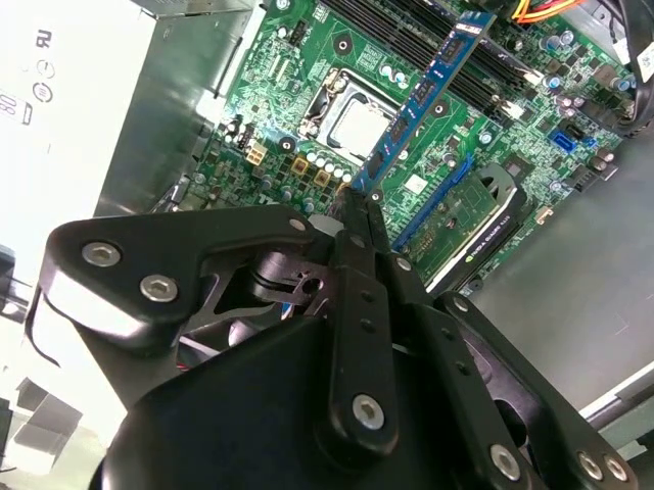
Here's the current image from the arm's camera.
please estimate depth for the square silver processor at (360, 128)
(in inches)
Approximately 11 inches.

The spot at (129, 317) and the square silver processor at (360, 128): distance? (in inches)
Approximately 9 inches.

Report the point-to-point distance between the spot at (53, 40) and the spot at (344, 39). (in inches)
Approximately 7 inches.

